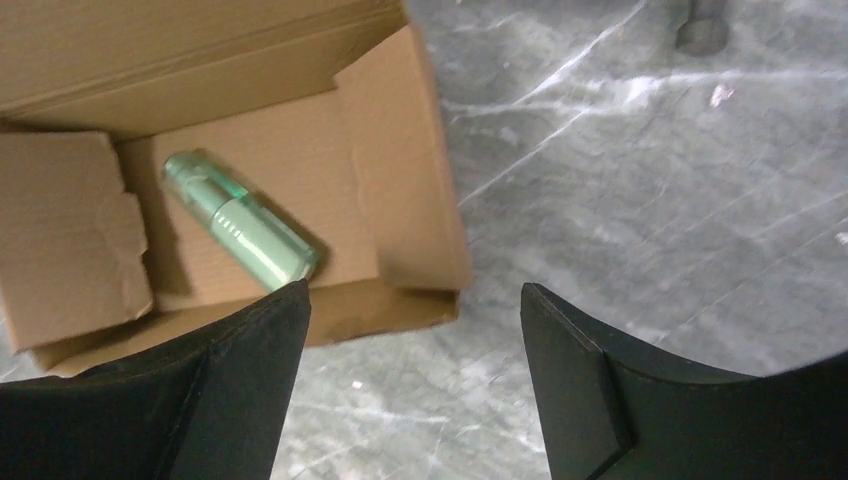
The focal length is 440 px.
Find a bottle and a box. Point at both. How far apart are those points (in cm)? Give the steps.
Bottle: pixel (269, 249), depth ≈ 19.3 cm
Box: pixel (281, 84), depth ≈ 18.1 cm
Offset in the image plane ≈ 7.0 cm
Depth offset = 19.3 − 18.1 = 1.2 cm
Straight-line distance = √(offset in the image plane² + depth offset²) = √(7.0² + 1.2²) = 7.1 cm
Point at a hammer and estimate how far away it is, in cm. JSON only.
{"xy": [705, 30], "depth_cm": 16.0}
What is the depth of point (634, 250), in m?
0.187
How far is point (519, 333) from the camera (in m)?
0.197
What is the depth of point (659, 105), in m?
0.180
